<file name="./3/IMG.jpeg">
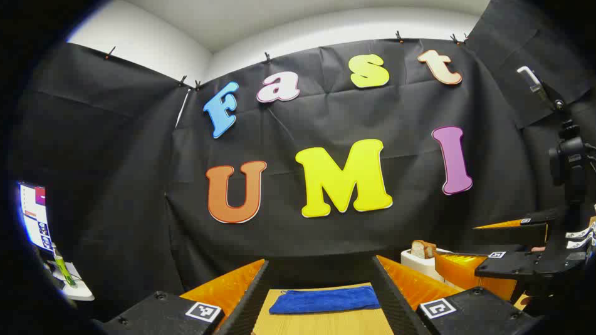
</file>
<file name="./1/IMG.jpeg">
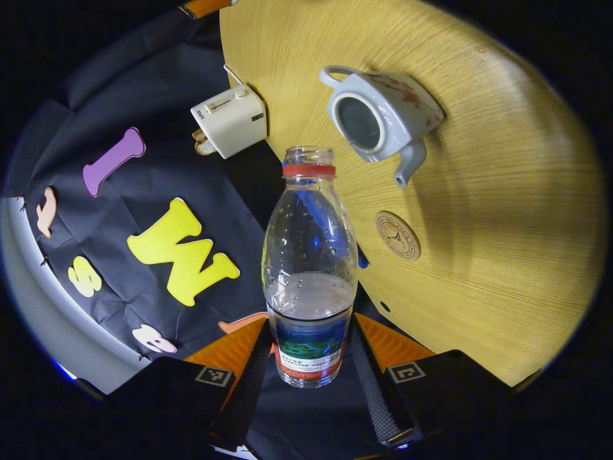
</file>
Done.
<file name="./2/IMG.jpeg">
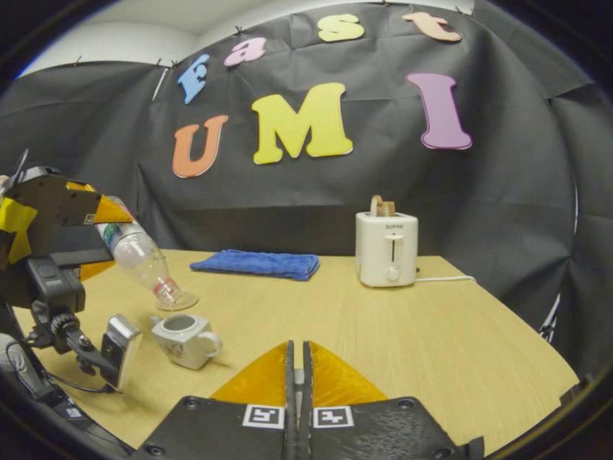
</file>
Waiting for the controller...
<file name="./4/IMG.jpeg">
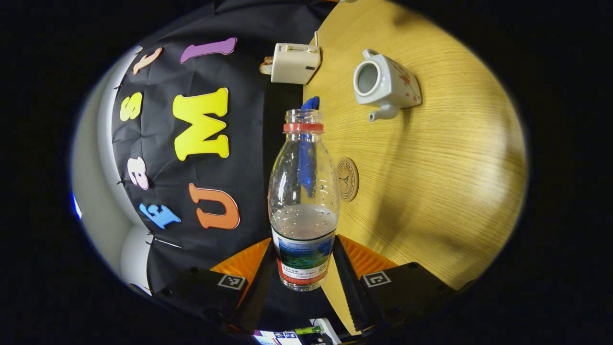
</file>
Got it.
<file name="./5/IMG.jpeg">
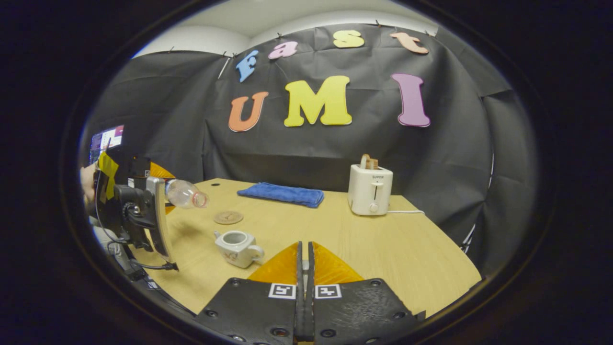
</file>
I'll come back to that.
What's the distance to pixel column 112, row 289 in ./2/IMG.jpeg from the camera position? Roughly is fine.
Around 0.43 m
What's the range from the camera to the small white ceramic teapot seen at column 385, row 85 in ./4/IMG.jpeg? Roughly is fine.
Around 0.10 m
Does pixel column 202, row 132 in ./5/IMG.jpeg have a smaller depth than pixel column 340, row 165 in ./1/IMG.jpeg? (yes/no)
No
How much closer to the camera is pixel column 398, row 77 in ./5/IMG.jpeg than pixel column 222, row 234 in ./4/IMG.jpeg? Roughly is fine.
0.29 m
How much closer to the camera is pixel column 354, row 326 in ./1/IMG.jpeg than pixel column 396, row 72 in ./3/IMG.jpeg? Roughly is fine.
0.73 m
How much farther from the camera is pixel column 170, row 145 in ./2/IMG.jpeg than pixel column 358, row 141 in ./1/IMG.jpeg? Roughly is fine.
0.78 m
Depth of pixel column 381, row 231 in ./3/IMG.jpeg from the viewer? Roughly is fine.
Around 0.63 m
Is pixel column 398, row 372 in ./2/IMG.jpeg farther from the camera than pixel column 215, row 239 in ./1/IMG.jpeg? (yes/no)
No
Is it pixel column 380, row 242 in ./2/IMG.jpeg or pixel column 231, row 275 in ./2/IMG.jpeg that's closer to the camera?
Pixel column 380, row 242 in ./2/IMG.jpeg
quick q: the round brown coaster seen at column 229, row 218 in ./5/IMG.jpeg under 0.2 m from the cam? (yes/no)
No
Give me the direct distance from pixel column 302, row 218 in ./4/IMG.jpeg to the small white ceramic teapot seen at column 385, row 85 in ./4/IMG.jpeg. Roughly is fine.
Around 0.14 m
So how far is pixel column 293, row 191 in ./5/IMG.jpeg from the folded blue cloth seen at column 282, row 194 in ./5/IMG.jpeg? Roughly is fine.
Around 0.06 m
